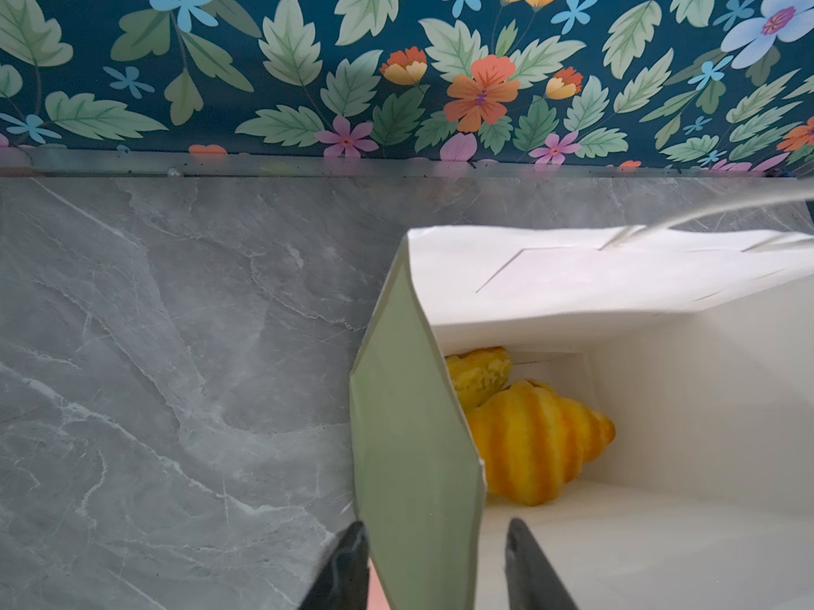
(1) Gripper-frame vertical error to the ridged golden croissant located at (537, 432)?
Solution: down 92 mm
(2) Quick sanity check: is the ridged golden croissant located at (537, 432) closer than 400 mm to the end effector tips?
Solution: yes
